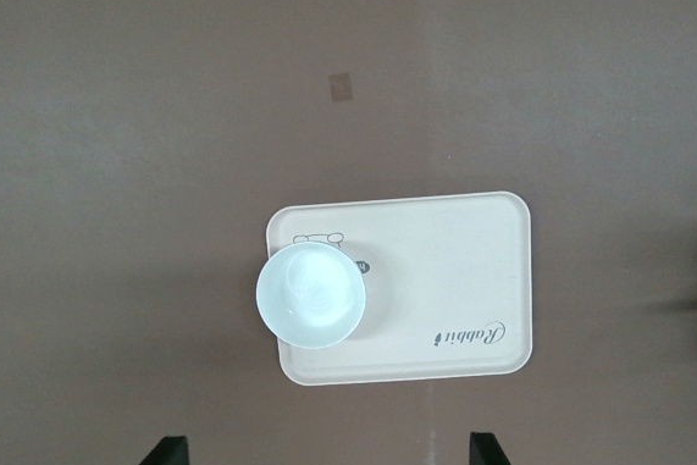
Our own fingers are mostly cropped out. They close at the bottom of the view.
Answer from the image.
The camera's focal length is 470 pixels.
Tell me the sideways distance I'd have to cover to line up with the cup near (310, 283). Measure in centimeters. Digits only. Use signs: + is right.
-4.9

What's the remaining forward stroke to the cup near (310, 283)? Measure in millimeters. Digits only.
389

